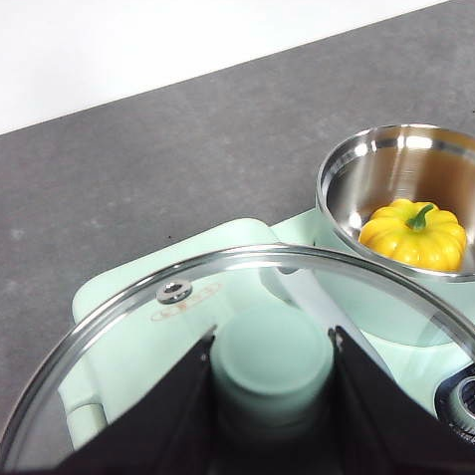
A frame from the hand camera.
**Give your best guess for how wide the mint-green knob @ (271, 353) is. In centimeters, please. Answer in a sentence.**
The mint-green knob @ (271, 353) has a width of 2.7 cm.

**Can you tell how far the lid @ (242, 340) is from the camera? In centimeters, please. Answer in a sentence.**
Measured from the camera, the lid @ (242, 340) is 10.8 cm away.

**Measure the straight-line distance from the lid @ (242, 340) to the mint-green knob @ (271, 353). In centimeters, please. Answer in a sentence.**
The actual distance between the lid @ (242, 340) and the mint-green knob @ (271, 353) is close to 0.8 cm.

